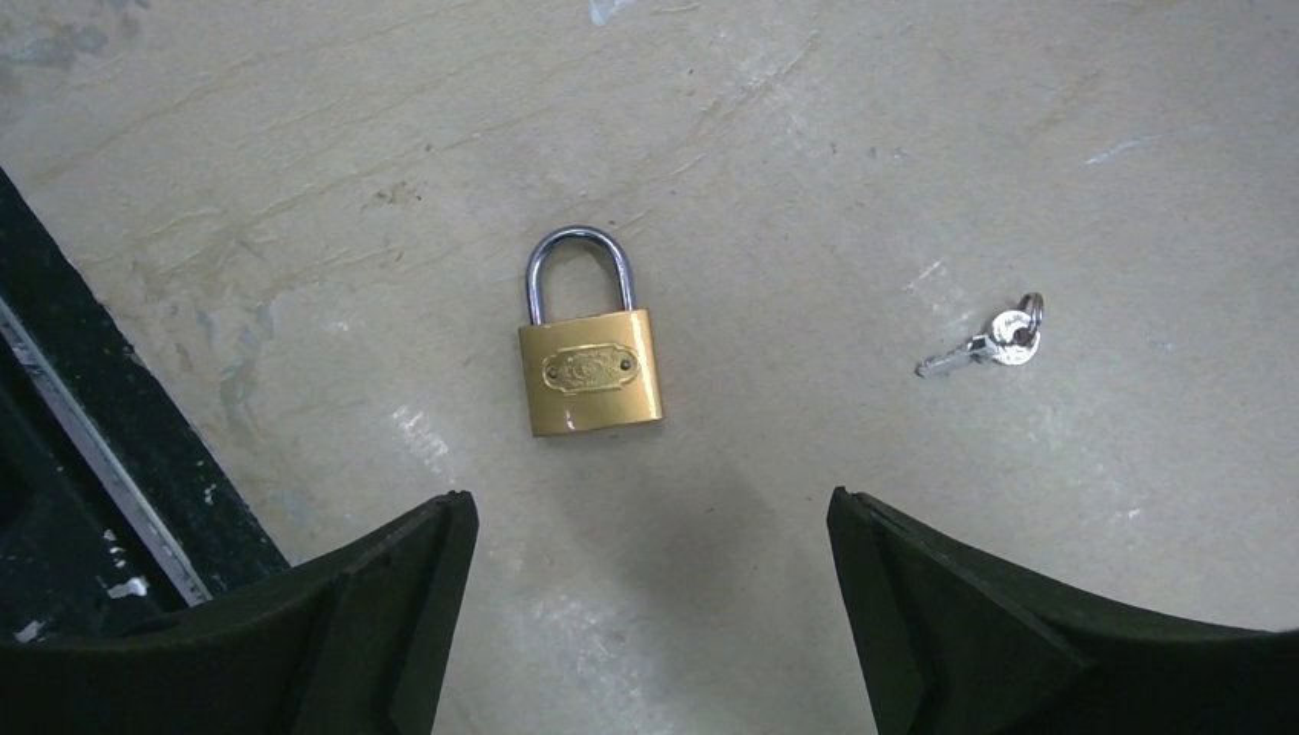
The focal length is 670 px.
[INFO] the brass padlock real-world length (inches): 2.3
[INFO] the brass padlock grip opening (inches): 1.4
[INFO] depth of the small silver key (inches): 7.3
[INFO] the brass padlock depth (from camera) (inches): 7.2
